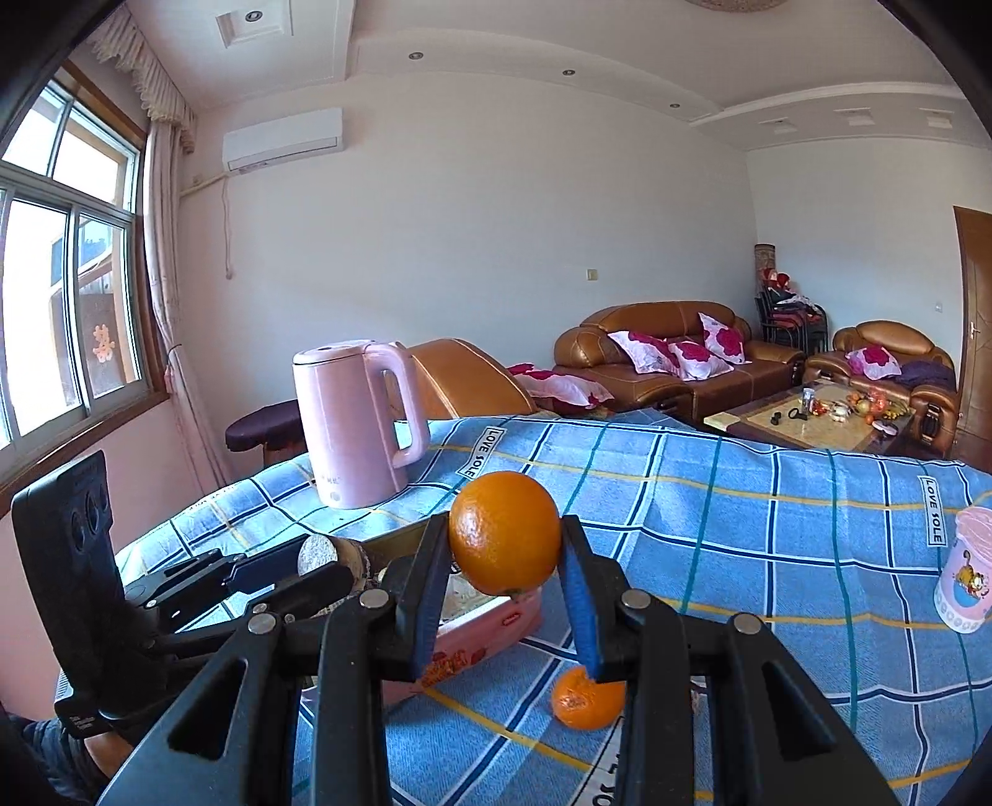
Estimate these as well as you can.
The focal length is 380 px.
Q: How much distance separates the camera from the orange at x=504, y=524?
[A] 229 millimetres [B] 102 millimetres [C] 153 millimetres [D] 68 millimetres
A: B
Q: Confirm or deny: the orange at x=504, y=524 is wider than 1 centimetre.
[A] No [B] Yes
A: B
